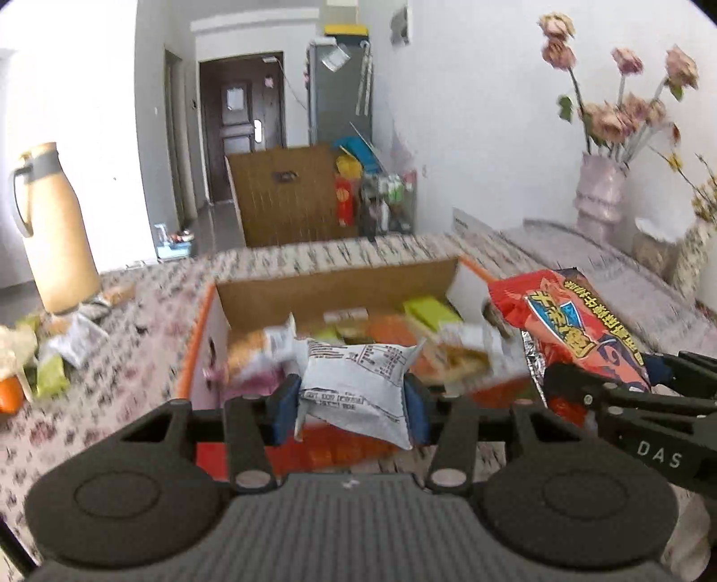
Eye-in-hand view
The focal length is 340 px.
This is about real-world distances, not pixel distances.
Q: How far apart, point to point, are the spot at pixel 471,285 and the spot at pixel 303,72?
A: Around 461.7 centimeters
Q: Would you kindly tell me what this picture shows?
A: It shows a black robot gripper holding a white packet in front of an open box on a table, with a second gripper holding a red packet at the right.
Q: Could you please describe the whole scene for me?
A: A table with a floral-patterned covering stands in a white-walled room, and an open red-edged box on it holds assorted packets. Two black grippers are in view, one holding a white packet and the other a shiny red one. A tan jug stands at the left, flowers in vases are at the right, and a dark door is visible in the background.
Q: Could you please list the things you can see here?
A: I can see a black gripper, a white packet, a red packet, an open box of packets, a tan jug, vases of flowers, a patterned table covering and a dark door.
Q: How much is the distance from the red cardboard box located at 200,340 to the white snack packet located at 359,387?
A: Around 20.4 centimeters
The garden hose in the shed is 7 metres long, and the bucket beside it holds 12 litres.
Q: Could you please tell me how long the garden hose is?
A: The garden hose is 7 metres long.
